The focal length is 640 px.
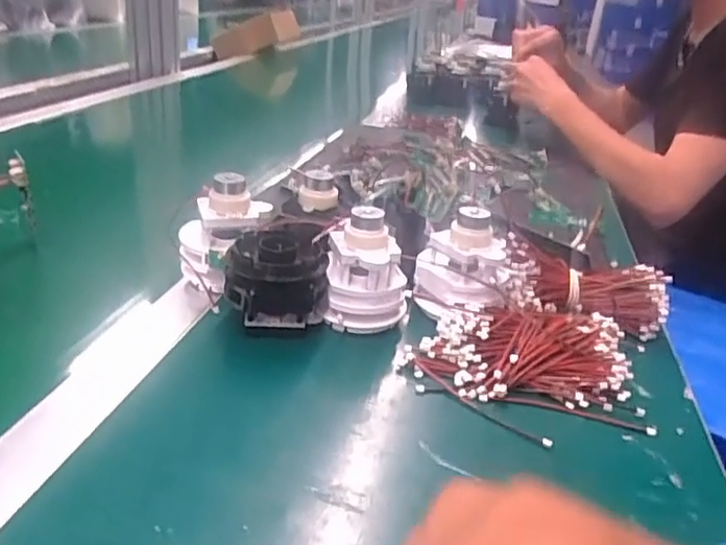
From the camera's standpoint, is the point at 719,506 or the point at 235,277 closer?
the point at 719,506

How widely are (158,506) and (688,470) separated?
0.961 ft

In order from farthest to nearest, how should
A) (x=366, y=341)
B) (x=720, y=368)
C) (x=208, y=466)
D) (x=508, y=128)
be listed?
1. (x=508, y=128)
2. (x=720, y=368)
3. (x=366, y=341)
4. (x=208, y=466)

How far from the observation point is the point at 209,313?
46.3cm

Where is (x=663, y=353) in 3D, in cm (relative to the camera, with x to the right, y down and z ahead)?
(22.4, 6.0, 47.7)

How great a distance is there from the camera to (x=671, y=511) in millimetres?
343

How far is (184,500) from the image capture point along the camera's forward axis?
30.9cm

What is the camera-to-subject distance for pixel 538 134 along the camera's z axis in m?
1.156

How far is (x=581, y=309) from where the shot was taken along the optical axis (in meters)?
0.494

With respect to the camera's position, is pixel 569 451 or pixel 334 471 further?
pixel 569 451

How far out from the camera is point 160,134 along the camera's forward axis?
54.85 inches

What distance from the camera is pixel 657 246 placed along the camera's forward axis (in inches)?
38.14

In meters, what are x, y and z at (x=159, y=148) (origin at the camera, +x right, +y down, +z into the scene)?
(-0.454, -0.275, 1.428)

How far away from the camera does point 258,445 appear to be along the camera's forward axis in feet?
1.149

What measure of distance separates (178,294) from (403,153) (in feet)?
1.348

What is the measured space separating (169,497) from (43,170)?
4.435 feet

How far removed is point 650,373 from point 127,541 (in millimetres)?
355

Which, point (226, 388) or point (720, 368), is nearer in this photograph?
point (226, 388)

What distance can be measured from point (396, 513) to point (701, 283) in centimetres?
90.0

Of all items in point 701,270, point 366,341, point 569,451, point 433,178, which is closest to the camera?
point 569,451

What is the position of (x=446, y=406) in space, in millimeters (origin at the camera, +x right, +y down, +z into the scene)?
(52, 83, 396)

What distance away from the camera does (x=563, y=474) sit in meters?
0.357

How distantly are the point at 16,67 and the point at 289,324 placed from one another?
4.878 feet
